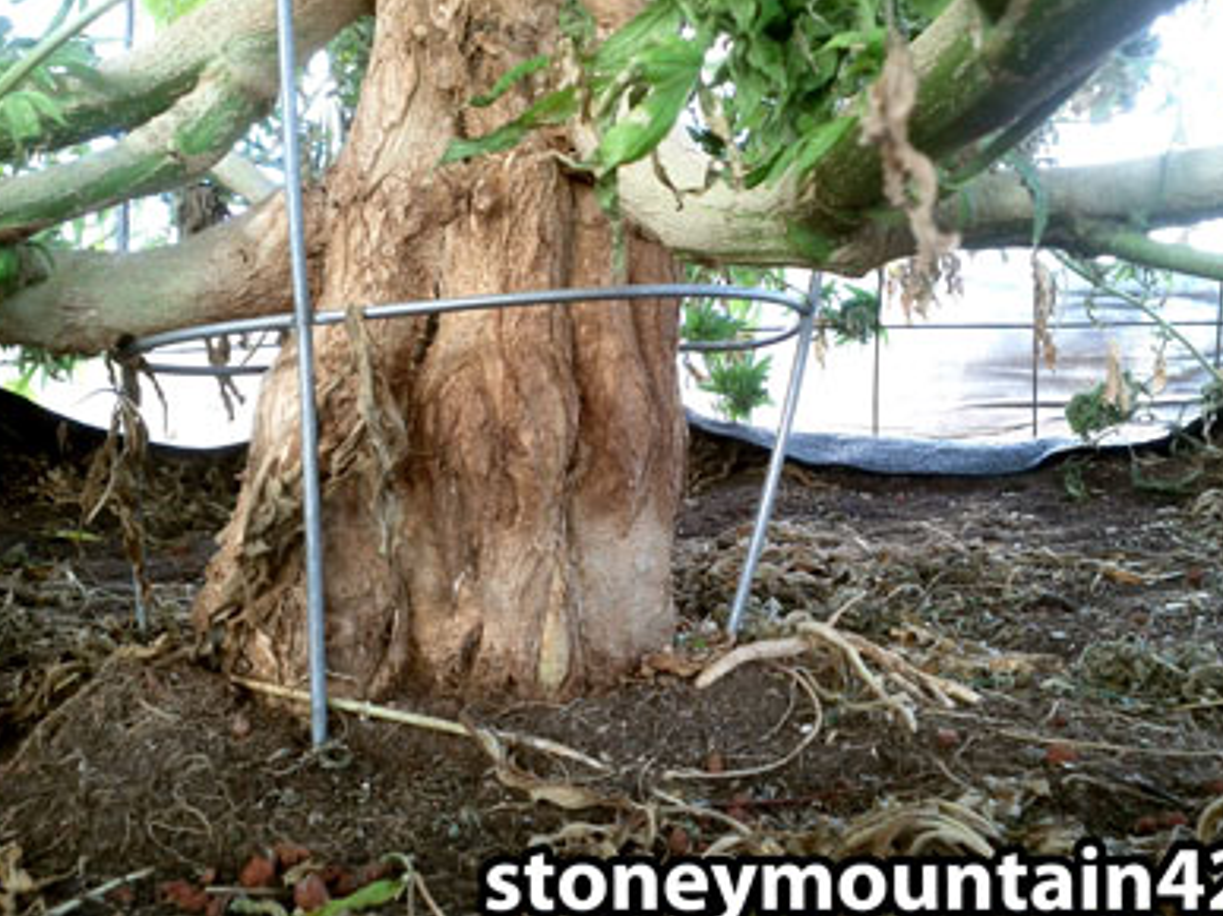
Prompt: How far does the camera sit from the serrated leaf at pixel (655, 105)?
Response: 69.7 cm

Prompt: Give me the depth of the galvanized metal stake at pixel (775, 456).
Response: 103.0 cm

